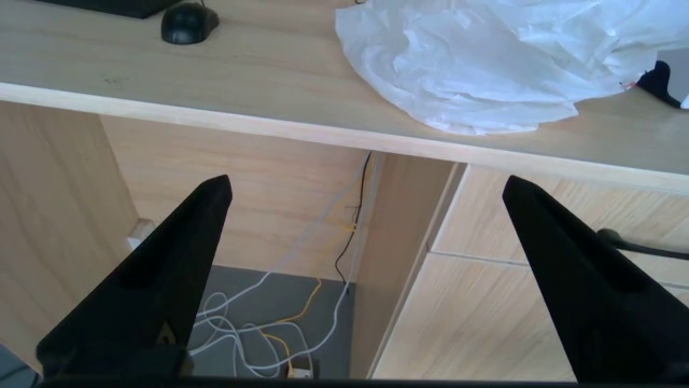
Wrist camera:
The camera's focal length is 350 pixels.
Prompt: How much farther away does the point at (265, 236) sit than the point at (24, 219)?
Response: 40.3 cm

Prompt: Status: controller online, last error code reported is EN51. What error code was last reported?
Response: The last reported error code was EN51.

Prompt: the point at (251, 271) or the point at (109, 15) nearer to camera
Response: the point at (109, 15)

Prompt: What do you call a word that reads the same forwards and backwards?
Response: A palindrome

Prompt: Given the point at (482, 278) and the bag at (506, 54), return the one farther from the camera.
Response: the point at (482, 278)

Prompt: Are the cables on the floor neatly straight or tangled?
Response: Loosely tangled

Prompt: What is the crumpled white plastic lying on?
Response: A wooden desk

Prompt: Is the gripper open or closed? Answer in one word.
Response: Open

